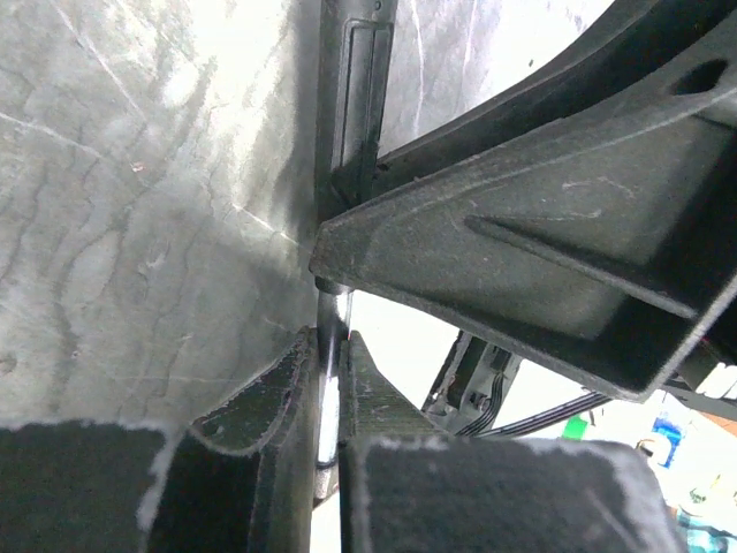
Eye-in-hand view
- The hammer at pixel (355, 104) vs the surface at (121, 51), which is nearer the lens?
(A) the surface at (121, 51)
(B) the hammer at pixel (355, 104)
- A
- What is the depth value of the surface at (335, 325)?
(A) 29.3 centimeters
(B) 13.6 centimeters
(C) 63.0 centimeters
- B
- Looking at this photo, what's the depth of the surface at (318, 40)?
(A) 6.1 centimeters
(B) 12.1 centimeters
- B
